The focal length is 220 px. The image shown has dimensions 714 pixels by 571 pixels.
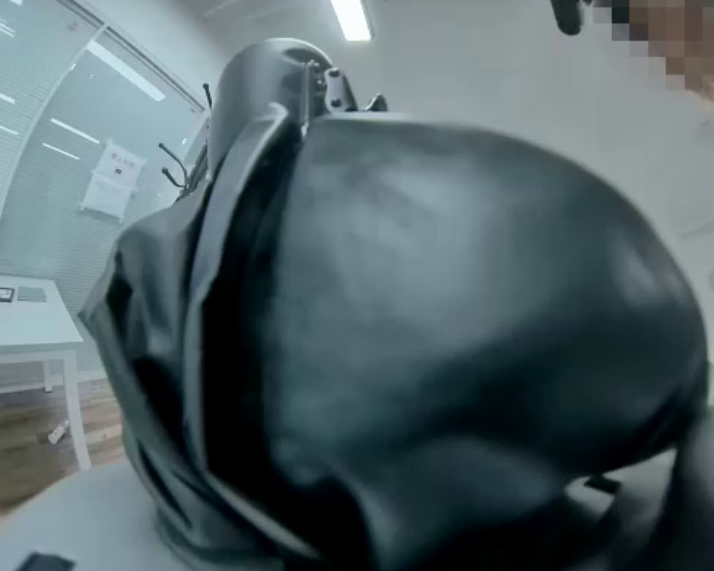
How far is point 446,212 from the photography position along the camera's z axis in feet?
0.16

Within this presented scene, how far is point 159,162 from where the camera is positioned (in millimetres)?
1221

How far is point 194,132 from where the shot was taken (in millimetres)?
1402

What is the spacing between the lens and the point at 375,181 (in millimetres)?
56

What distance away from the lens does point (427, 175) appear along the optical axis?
5.2cm

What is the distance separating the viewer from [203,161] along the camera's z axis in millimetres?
621

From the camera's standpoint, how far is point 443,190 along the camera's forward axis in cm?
5.1

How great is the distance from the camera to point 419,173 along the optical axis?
53 millimetres
